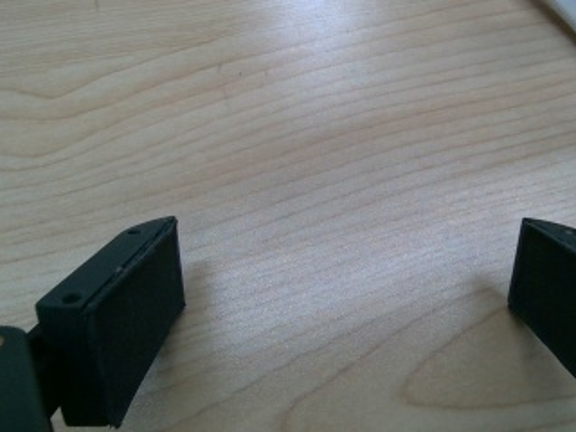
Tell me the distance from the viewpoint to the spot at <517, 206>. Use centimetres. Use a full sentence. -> The camera sees the spot at <517, 206> at a depth of 11.1 centimetres.
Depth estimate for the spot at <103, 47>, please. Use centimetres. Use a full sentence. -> From the viewpoint of this photo, the spot at <103, 47> is 15.1 centimetres away.
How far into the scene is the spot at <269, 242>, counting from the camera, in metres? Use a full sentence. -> Looking through the camera, the spot at <269, 242> is about 0.110 metres away.
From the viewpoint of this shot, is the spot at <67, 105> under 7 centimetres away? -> No.
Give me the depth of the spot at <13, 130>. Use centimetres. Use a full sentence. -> The spot at <13, 130> appears at a camera distance of 13.4 centimetres.
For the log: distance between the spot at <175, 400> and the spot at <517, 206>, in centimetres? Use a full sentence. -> The direct distance between the spot at <175, 400> and the spot at <517, 206> works out to 10.6 centimetres.
